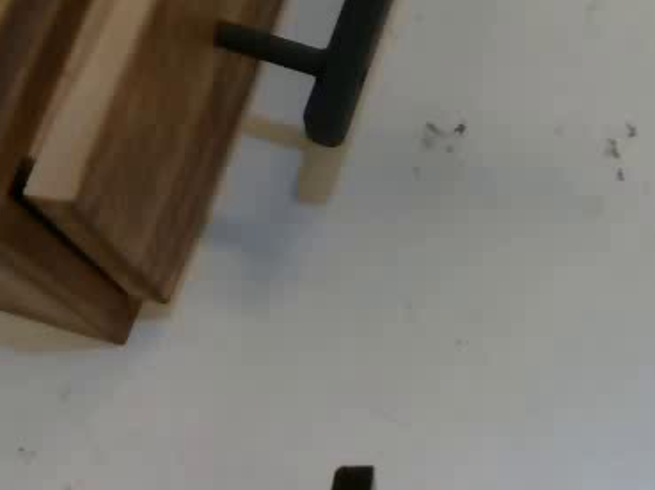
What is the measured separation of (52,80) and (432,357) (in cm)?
17.4

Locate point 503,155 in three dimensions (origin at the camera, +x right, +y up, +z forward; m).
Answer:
(0.073, 0.037, 0.443)

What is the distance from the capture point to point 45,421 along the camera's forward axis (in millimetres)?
432

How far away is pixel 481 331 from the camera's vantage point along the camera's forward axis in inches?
16.48

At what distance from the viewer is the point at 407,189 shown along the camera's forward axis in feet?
1.457

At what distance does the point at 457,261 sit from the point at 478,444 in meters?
0.075

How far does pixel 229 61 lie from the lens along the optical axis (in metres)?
0.430

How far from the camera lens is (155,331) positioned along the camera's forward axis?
0.439 m

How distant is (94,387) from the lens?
1.424 ft

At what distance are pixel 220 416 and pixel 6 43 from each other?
0.165 metres

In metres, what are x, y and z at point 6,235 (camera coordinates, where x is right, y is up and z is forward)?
(-0.096, 0.003, 0.335)

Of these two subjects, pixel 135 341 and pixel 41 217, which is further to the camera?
pixel 135 341

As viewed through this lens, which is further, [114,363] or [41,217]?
[114,363]

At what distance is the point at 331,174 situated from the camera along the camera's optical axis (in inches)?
17.77

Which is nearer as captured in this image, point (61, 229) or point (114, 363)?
point (61, 229)

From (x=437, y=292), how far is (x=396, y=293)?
0.016 metres

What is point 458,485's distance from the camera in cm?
39.9
